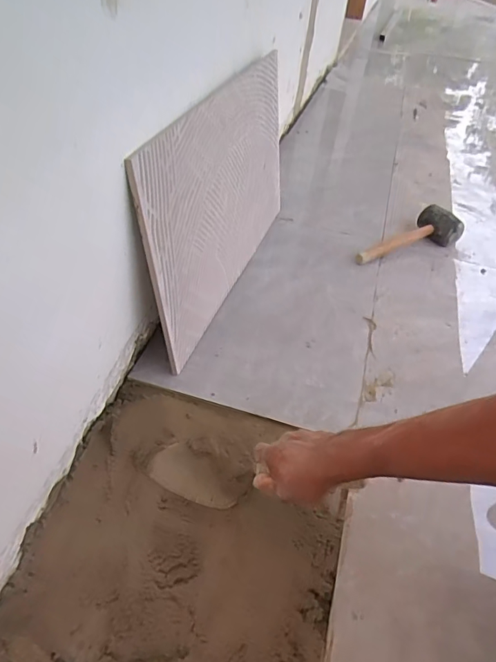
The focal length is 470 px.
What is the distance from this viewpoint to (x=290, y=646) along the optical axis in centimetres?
50.3

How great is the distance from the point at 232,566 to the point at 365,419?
0.302 m

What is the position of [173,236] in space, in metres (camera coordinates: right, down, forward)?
(-0.104, -0.132, 0.664)

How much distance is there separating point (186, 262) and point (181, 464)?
0.954 ft

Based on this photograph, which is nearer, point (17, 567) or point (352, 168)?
point (17, 567)

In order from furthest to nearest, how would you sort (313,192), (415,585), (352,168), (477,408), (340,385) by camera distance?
(352,168) → (313,192) → (340,385) → (415,585) → (477,408)

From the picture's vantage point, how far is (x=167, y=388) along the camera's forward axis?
2.426 feet

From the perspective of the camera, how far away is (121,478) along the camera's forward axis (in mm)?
627

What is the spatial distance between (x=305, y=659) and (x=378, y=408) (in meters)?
0.373

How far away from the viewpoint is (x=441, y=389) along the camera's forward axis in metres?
0.809

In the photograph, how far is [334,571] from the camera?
0.563 meters

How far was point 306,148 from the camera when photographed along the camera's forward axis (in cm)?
158.4

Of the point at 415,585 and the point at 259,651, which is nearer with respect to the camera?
the point at 259,651

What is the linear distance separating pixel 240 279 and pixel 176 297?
0.961 feet

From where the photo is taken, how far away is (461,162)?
162.2 cm

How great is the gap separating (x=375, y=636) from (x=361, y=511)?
0.460ft

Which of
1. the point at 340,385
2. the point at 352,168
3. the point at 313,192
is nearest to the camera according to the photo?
the point at 340,385

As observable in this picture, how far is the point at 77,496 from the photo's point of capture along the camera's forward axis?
1.980ft

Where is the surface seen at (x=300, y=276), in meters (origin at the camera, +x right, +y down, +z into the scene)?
(0.113, -0.117, 1.027)

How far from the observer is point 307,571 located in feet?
1.850

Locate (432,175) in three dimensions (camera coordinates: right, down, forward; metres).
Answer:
(0.589, -0.498, 1.519)

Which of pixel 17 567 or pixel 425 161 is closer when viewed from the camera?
pixel 17 567

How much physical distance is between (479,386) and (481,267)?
41.3 cm
